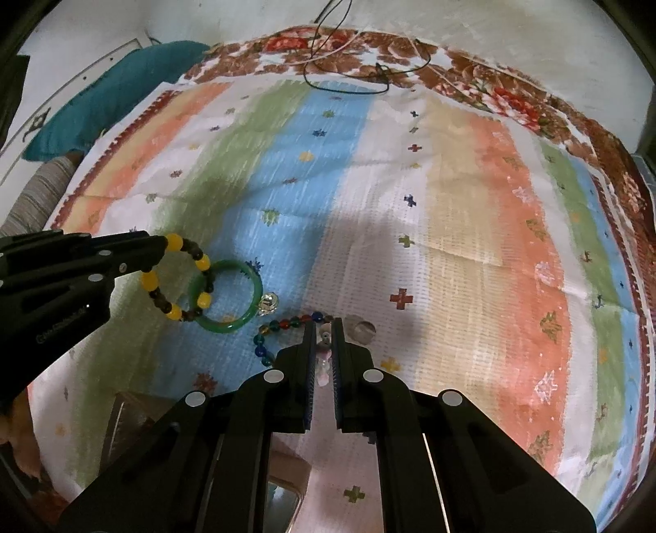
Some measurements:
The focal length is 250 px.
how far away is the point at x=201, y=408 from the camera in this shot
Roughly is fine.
6 centimeters
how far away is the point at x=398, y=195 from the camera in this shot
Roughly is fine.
27 centimeters
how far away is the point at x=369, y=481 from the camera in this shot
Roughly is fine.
14 centimeters
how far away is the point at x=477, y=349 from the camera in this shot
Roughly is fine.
19 centimeters
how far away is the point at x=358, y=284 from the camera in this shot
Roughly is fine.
22 centimeters
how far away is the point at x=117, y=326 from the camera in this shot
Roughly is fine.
20 centimeters
